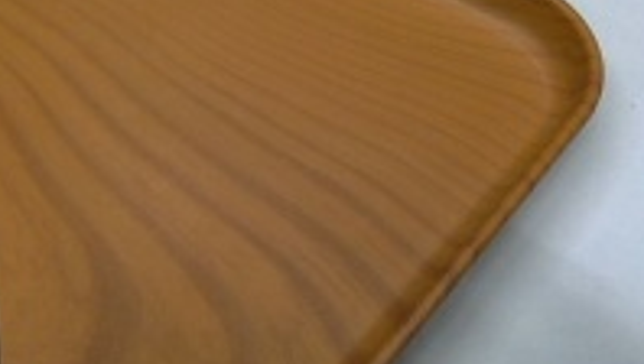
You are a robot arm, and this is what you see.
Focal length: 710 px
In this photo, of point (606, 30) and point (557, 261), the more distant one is point (606, 30).
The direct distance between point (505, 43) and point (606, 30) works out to 32 millimeters.
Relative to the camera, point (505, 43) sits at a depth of 190 millimeters.
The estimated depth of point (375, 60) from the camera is 186 millimeters.
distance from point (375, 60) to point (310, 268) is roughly 63 millimeters
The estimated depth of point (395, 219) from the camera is 158 millimeters.
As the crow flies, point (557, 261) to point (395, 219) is 36 millimeters.
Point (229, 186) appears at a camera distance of 162 millimeters.
